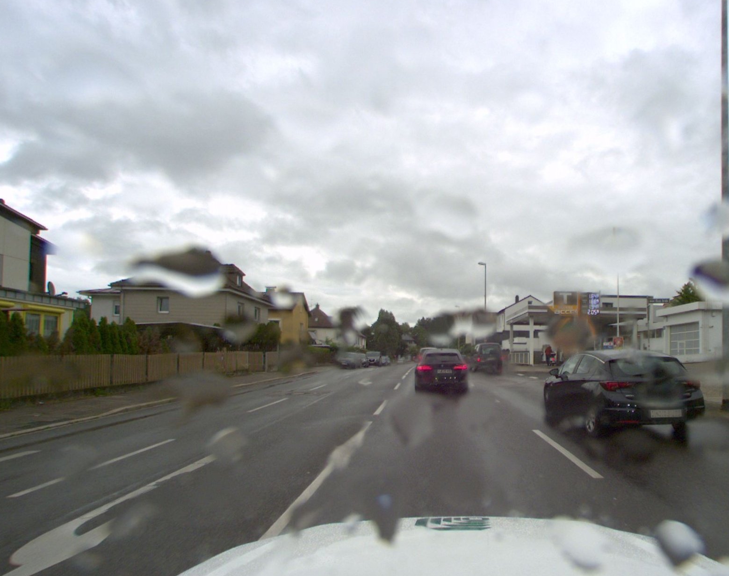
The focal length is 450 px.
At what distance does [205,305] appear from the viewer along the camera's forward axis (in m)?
38.7

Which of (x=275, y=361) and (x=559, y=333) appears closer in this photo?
(x=275, y=361)

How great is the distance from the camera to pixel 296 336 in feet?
198

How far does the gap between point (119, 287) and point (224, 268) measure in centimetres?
800

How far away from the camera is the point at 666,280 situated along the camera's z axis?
8.62m

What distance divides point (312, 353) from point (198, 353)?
876 inches

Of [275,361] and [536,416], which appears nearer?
[536,416]

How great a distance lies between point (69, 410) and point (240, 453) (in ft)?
24.2

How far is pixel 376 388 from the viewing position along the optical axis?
17.4 m

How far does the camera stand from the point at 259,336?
31.9 meters

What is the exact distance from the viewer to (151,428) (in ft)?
32.2

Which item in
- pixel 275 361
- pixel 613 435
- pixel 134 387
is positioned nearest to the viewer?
pixel 613 435

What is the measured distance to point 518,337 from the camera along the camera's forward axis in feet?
185

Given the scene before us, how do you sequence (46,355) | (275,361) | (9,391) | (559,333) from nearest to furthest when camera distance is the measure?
(9,391) → (46,355) → (275,361) → (559,333)

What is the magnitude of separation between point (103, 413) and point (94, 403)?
1573mm

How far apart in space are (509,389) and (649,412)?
10070 millimetres

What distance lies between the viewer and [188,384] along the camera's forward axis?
2019 centimetres

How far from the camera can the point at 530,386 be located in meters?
15.6

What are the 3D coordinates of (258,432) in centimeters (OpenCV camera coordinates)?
(-191, 269, 869)

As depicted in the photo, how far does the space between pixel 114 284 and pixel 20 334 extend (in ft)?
91.0

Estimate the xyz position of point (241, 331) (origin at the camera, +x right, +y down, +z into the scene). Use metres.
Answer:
(-7.86, 2.98, 31.89)

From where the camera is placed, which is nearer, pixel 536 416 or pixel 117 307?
pixel 536 416

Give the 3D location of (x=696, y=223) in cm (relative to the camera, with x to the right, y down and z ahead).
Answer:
(671, -134, 836)
